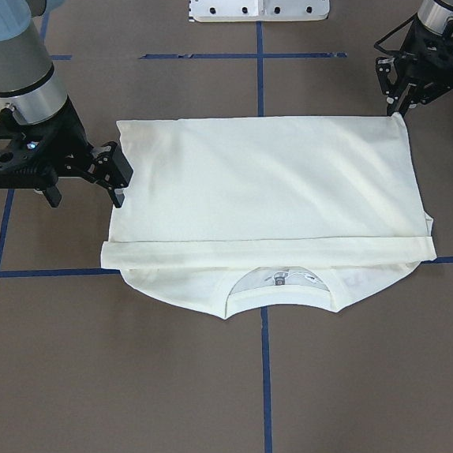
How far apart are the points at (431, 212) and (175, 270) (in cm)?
41.3
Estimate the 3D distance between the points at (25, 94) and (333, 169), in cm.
47.2
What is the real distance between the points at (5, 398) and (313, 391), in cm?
42.2
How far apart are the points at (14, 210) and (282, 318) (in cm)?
45.2
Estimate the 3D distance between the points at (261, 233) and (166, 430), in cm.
30.5
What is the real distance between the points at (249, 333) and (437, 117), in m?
0.494
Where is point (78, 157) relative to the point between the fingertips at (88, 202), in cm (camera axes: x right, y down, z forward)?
1.9, -5.7, -8.2
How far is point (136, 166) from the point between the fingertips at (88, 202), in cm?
12.8
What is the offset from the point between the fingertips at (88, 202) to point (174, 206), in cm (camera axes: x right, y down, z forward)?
9.8, 0.7, 9.2
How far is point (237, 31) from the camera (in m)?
1.018
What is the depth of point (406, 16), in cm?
106.1
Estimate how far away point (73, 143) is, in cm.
65.0
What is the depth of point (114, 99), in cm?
95.0
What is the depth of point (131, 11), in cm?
102.7
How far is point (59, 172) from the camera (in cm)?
69.6
